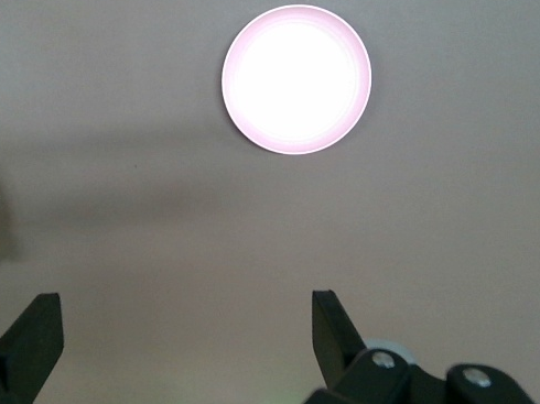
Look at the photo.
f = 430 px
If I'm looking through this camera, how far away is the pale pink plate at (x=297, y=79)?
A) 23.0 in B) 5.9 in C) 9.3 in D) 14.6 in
A
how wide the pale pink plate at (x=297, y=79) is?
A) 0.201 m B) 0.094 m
A
